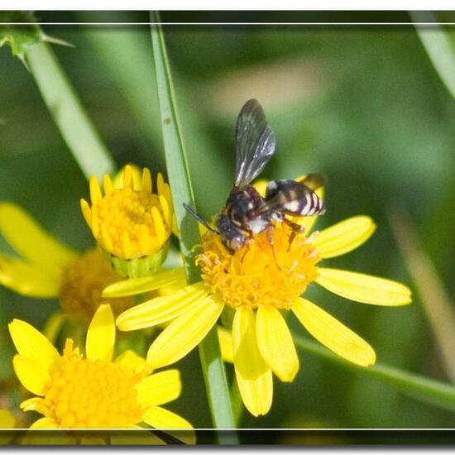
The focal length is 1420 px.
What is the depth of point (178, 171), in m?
0.104
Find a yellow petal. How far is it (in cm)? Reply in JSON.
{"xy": [251, 365], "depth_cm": 10.4}
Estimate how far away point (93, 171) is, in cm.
11.4
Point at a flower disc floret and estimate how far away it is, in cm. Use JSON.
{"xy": [260, 269], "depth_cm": 10.6}
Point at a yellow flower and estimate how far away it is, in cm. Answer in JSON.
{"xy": [265, 303], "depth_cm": 10.5}
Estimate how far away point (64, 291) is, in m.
0.114
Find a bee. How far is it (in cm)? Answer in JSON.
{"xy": [248, 198], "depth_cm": 10.5}
